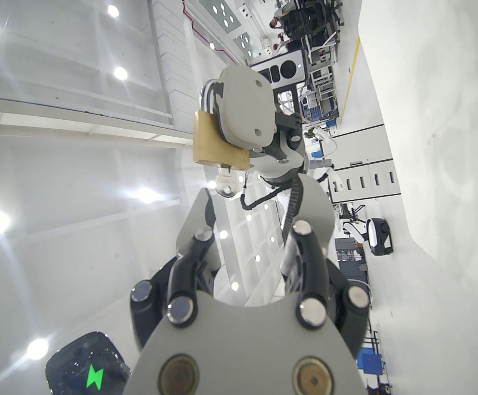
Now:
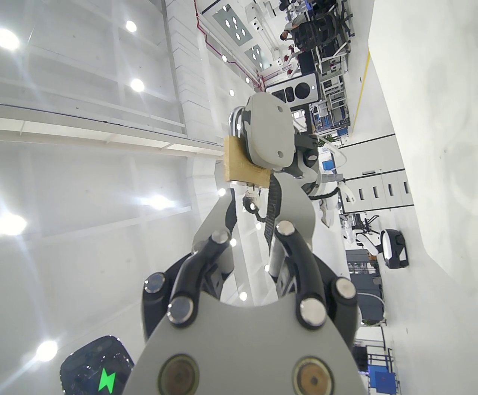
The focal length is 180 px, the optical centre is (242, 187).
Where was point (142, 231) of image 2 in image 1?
[130, 226]
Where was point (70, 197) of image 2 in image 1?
[53, 192]
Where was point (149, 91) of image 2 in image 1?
[133, 79]
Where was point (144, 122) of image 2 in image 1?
[129, 112]
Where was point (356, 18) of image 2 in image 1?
[346, 7]
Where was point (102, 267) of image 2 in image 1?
[91, 263]
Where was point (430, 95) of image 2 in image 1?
[420, 79]
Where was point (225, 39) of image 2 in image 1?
[212, 26]
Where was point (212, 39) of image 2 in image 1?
[199, 25]
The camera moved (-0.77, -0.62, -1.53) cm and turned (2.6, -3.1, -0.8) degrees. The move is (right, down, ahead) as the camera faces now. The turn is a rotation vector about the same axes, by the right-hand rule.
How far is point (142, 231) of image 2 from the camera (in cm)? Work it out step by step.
Match in image 1: (130, 226)
Lens distortion: too large to triangulate
Depth by eye ≈ 344.3 cm
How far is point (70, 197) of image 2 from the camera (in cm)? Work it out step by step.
Match in image 1: (53, 192)
Lens distortion: too large to triangulate
Depth by eye ≈ 263.6 cm
